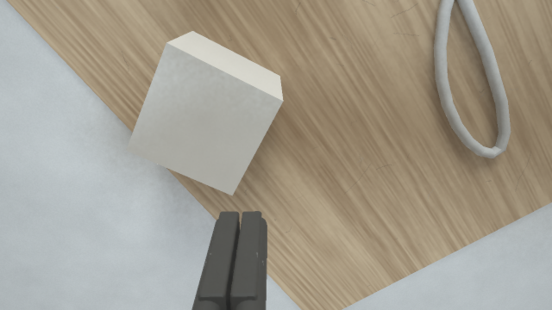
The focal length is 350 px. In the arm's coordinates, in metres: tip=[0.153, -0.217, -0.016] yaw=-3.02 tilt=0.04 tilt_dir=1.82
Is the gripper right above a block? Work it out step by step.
Block: at (206, 112)
Spot straight below the gripper: (252, 138)
Error right in the image ~ -0.014 m
Error up in the image ~ 0.029 m
Image right, in the arm's axes = (cos(yaw), sin(yaw)) = (cos(-3.02), sin(-3.02)) = (-0.993, -0.121)
Image up, in the arm's axes = (-sin(yaw), cos(yaw)) = (0.121, -0.993)
Move = error right * image right + error up * image up = -0.014 * (-0.993, -0.121) + 0.029 * (0.121, -0.993) = (0.017, -0.027) m
Target = tip + move = (0.153, -0.217) + (0.017, -0.027) = (0.170, -0.244) m
Length of the move = sqrt(0.017**2 + (-0.027)**2) = 0.032 m
Lined up (within 0.02 m)? 0.032 >= 0.02, so no
